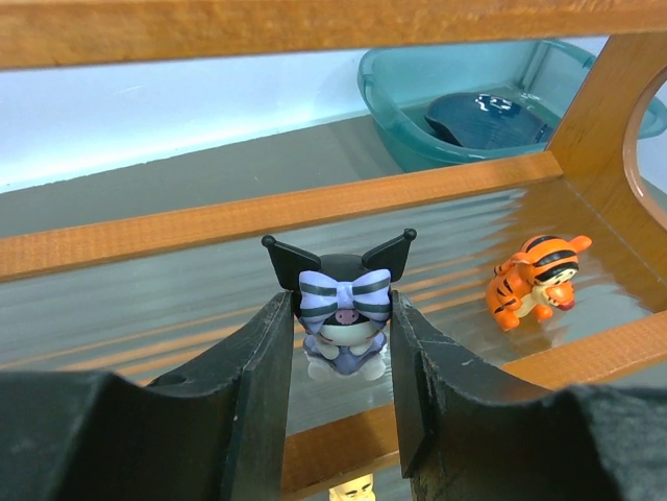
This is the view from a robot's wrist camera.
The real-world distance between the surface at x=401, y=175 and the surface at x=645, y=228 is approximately 14 cm.
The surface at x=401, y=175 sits 25 cm from the camera.
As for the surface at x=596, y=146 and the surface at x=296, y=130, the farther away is the surface at x=296, y=130.
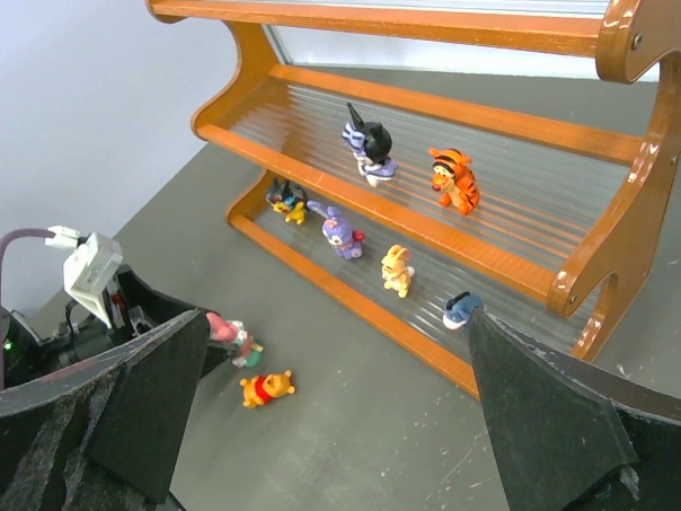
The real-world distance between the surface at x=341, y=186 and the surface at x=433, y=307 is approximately 16 cm.
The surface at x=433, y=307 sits 46 cm from the camera.
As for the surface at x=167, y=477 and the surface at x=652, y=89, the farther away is the surface at x=652, y=89.
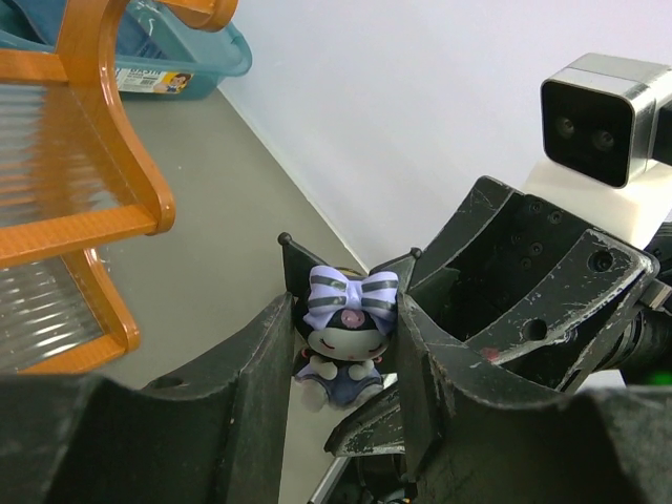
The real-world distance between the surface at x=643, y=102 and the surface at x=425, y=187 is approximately 49 cm.
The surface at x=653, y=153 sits 15 cm from the camera.
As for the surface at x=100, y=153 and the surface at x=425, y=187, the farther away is the surface at x=425, y=187.
